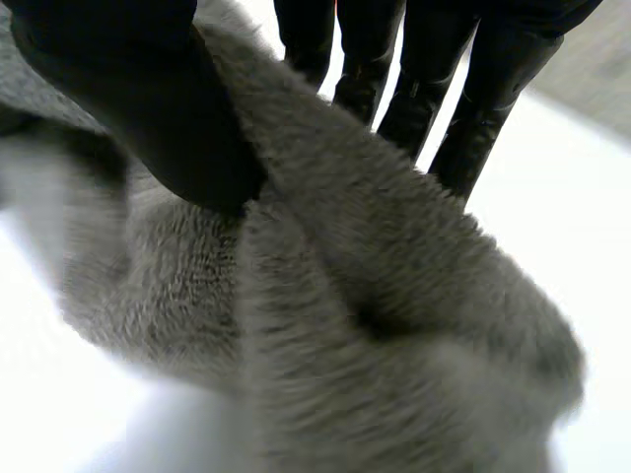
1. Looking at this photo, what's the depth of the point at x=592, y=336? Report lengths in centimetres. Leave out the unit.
29.3
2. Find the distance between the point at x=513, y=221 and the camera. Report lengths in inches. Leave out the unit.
13.6
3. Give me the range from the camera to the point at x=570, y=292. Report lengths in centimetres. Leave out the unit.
31.3
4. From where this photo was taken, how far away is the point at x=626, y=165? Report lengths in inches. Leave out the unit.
18.3
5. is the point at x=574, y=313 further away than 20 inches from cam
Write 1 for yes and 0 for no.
0
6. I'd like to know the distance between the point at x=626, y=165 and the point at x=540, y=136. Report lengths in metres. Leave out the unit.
0.110
